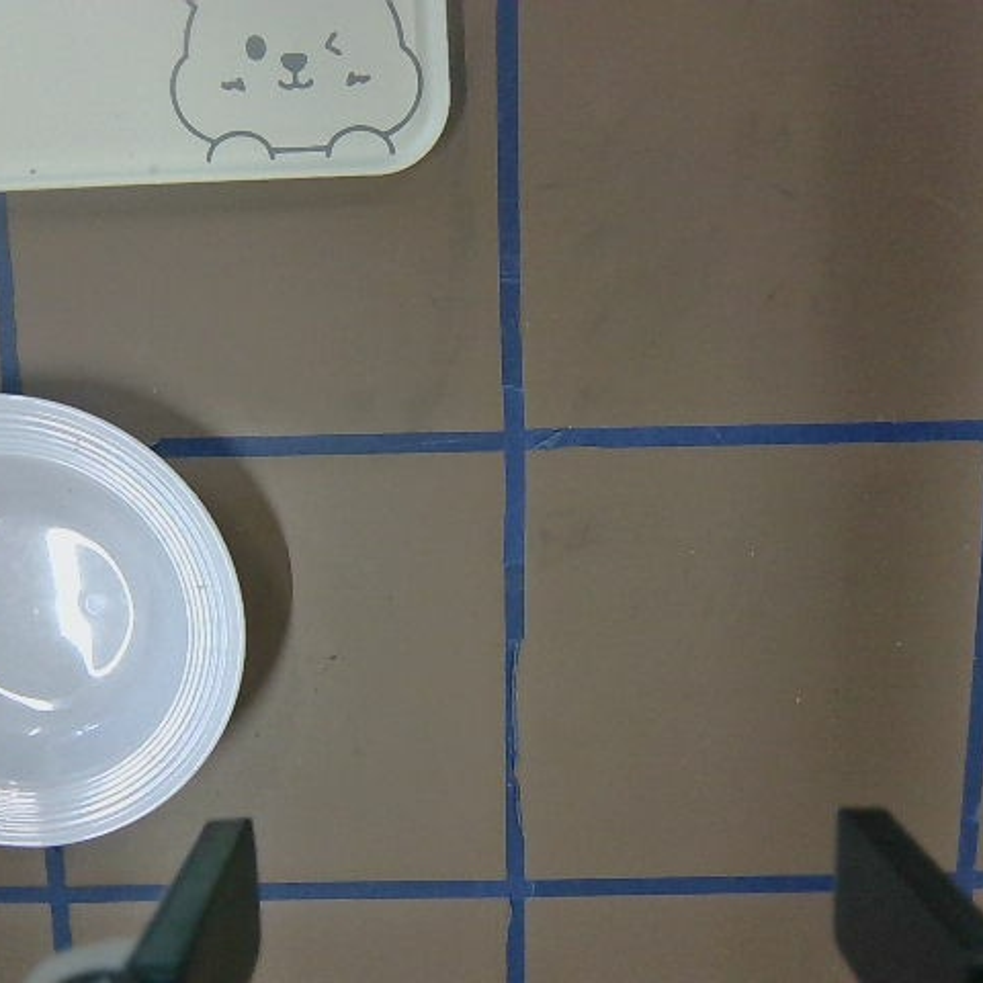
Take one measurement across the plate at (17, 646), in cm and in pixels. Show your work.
True span ≈ 22.3 cm
Edge pixels: (27, 398), (27, 846)
Span in pixels = 846 - 398 = 448 px
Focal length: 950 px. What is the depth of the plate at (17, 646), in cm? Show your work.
Distance = focal length × true span / span in pixels = 950 × 22.3 / 448 = 47.3 cm
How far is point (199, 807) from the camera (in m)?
0.504
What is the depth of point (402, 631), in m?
0.487
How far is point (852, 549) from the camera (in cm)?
47.7
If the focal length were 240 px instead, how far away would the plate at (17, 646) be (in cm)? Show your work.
Distance = focal length × true span / span in pixels = 240 × 22.3 / 448 = 11.9 cm
